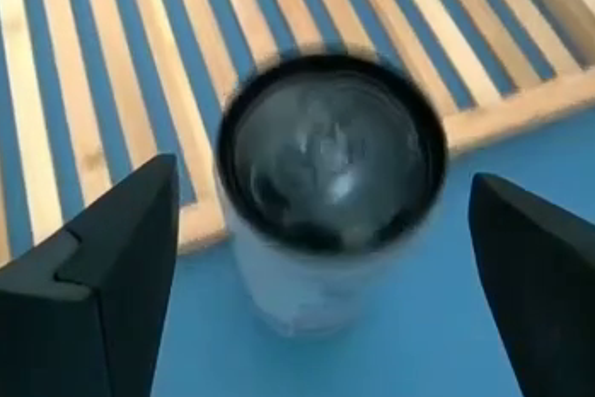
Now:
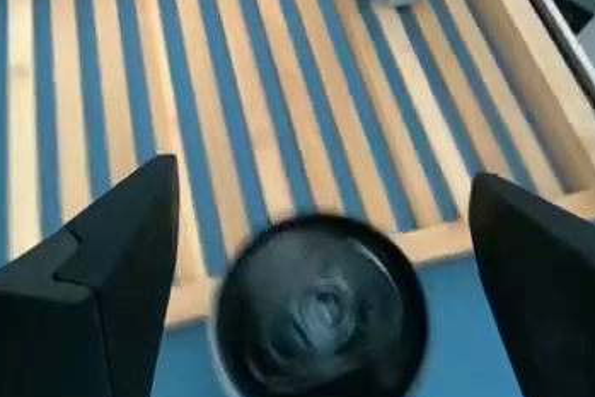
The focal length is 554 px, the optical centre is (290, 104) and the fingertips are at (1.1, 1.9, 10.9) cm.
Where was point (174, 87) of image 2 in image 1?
[170, 20]
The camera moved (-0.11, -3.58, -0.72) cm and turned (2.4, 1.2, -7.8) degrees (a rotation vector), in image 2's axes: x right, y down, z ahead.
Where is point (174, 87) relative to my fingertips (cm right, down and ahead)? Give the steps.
Same point in image 1: (170, 20)
Lens distortion: small
With the camera's turn undone = (170, 20) rotated by (-2.4, -1.2, 7.8) degrees = (170, 27)
Disparity in y = 27 - 87 = -60 px
Pixels from centre = 27 - 104 = -77 px
Depth = (focal length * move down - pixels from centre * move ahead) / disparity = (554 * (-3.58) - (-77) * (-0.72)) / (-60) = (-1983.32 - 55.44) / (-60) = -2038.76 / (-60) = 34.0 cm
Right of the camera = (x - centre x) * depth / focal length = (174 - 290) * 34.0 / 554 = -7.1 cm
Down from the camera = (y - centre y) * depth / focal length = (87 - 104) * 34.0 / 554 = -1.0 cm
Offset = (right, down, depth) - fingertips = (-7.1, -1.0, 34.0) - (1.1, 1.9, 10.9) = (-8.2, -2.9, 23.1) cm
Would closing now pinch that exact spot? no
